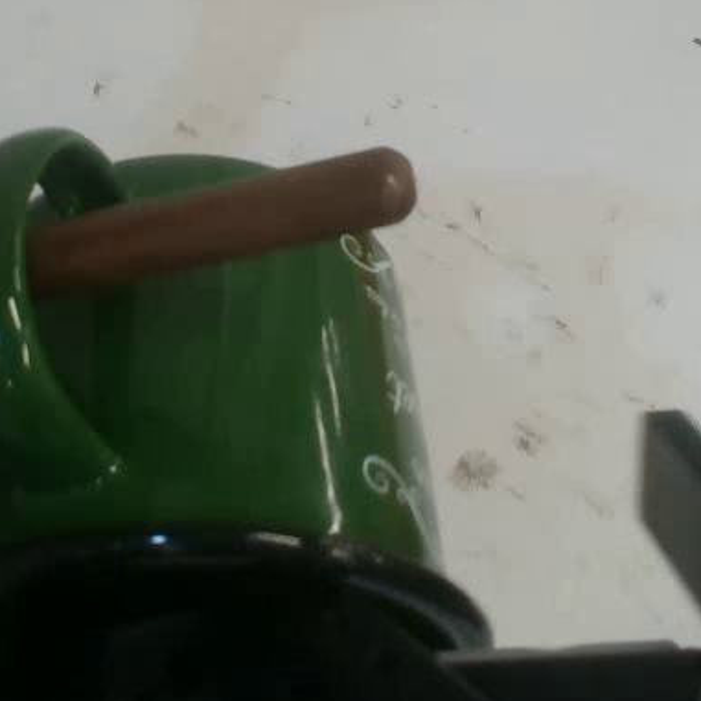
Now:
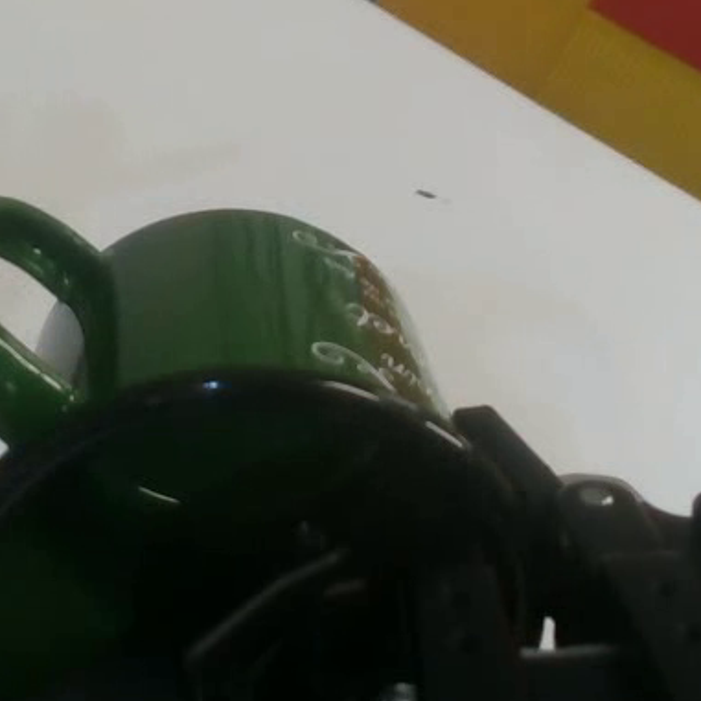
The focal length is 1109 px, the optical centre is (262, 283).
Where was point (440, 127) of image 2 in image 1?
out of view
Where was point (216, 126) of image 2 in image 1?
out of view
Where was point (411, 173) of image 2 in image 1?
[687, 18]
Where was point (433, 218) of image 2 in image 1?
out of view
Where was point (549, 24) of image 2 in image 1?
out of view
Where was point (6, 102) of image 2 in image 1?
out of view
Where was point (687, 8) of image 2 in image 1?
out of view
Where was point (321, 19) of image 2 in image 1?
out of view
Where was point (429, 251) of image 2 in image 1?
out of view
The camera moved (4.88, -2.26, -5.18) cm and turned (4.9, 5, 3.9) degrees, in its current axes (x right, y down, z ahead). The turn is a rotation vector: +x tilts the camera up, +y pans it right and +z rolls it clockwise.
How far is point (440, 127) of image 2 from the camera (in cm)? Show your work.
In image 1: out of view, so can't triangulate
Depth ≈ 50.8 cm
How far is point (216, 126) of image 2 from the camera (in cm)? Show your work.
In image 1: out of view, so can't triangulate
Depth ≈ 47.5 cm
